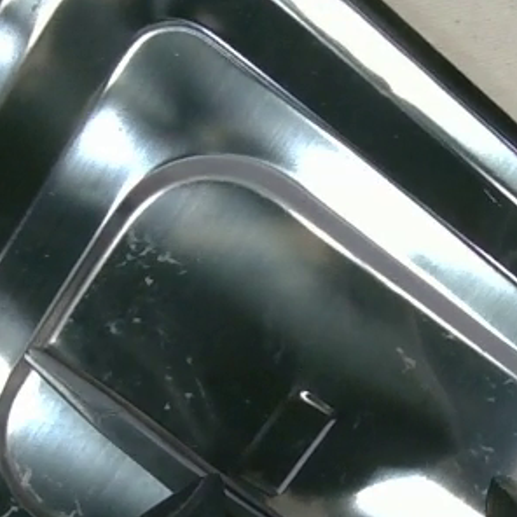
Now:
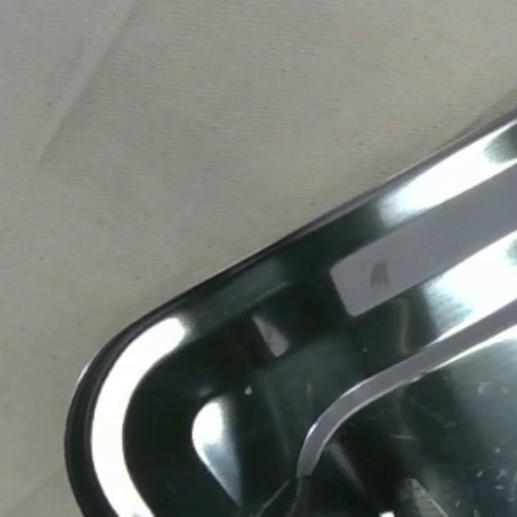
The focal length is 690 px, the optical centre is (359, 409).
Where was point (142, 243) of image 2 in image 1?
out of view
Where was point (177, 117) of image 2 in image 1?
out of view
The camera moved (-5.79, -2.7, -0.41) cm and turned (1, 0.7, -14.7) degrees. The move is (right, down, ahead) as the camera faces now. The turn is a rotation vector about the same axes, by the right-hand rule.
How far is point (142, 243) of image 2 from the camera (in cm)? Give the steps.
Match in image 1: out of view, so can't triangulate
Depth by eye ≈ 13.1 cm
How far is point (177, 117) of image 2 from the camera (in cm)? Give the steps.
Match in image 1: out of view, so can't triangulate
Depth by eye ≈ 12.4 cm
